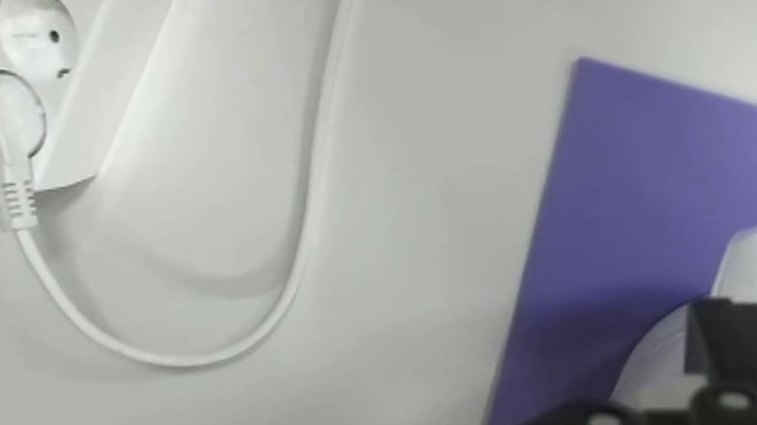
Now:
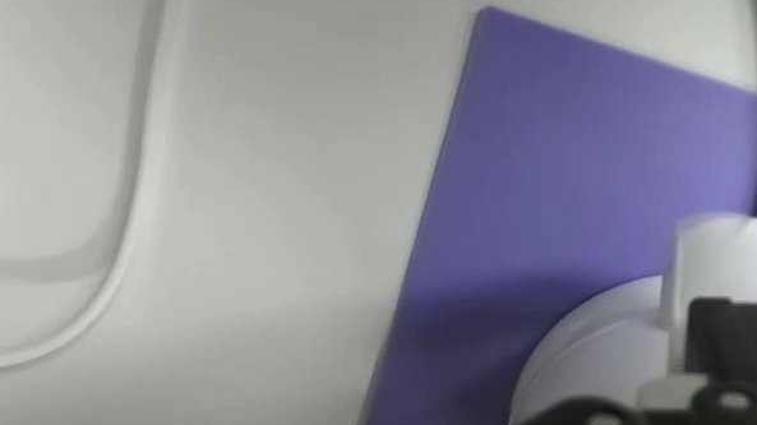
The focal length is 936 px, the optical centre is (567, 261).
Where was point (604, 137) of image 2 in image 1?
[684, 165]
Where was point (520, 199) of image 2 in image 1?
[614, 222]
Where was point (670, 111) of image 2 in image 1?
[742, 141]
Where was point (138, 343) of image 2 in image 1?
[307, 347]
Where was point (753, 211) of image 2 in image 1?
out of view
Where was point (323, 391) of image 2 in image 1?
[454, 389]
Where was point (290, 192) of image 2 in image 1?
[424, 219]
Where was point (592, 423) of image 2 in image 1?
on the gripper
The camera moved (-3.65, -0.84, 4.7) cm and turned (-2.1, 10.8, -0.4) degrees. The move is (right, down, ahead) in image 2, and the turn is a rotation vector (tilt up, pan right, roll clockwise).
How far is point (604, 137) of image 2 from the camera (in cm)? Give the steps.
Same point in image 1: (684, 165)
Lens distortion: small
Corrected for the turn = (684, 165) rotated by (2.1, -10.8, 0.4) degrees = (508, 131)
Disparity in x = 508 − 604 = -96 px
Pixels from centre = 508 − 567 = -59 px
Depth = (focal length × move right − pixels from centre × move ahead) ÷ disparity = (936 × (-3.65) − (-59) × 4.7) ÷ (-96) = (-3416.4 − (-277.3)) ÷ (-96) = -3139.1 ÷ (-96) = 32.7 cm
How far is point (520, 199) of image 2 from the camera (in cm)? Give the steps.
Same point in image 1: (614, 222)
Lens distortion: small
Corrected for the turn = (614, 222) rotated by (2.1, -10.8, 0.4) degrees = (437, 187)
Disparity in x = 437 − 520 = -83 px
Pixels from centre = 437 − 567 = -130 px
Depth = (focal length × move right − pixels from centre × move ahead) ÷ disparity = (936 × (-3.65) − (-130) × 4.7) ÷ (-83) = (-3416.4 − (-611)) ÷ (-83) = -2805.4 ÷ (-83) = 33.8 cm
